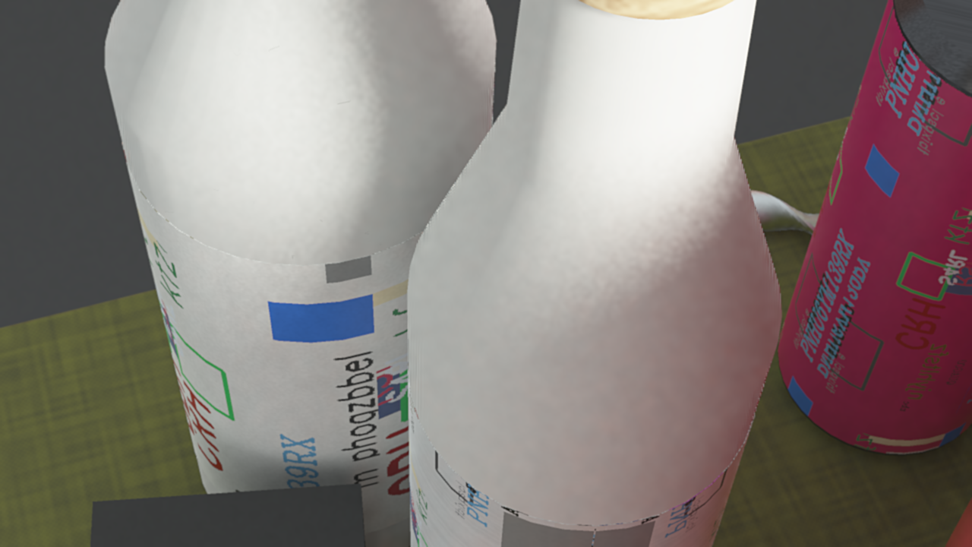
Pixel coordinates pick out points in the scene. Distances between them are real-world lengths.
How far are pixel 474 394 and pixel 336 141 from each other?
50mm

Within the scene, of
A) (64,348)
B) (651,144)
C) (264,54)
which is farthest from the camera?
(64,348)

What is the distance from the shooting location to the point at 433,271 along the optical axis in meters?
0.24

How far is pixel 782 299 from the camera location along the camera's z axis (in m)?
0.43

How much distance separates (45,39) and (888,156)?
1381 mm

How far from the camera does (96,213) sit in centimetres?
146.2

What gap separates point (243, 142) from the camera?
260mm

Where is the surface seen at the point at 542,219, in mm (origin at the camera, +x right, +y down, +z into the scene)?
(8, -7, 220)

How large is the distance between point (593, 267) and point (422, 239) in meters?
0.04

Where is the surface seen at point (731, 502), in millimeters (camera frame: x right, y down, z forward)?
(60, 56, 391)

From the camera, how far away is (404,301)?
0.978ft

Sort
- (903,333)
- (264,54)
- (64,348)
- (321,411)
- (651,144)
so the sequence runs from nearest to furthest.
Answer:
(651,144) → (264,54) → (321,411) → (903,333) → (64,348)

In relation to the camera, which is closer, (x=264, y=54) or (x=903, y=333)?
(x=264, y=54)

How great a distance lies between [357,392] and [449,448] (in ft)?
0.20

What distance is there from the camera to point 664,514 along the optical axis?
0.855ft

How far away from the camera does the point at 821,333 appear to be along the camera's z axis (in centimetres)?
37.7

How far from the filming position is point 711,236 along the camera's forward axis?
224 mm

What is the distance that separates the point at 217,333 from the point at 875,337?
0.490 feet

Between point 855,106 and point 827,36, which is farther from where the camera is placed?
point 827,36

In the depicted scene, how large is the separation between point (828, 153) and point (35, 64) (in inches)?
49.03

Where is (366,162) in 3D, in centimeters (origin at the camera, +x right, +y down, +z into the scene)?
(-2.0, -1.8, 26.4)

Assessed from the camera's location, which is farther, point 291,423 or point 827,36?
point 827,36

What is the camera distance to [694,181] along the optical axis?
214 mm
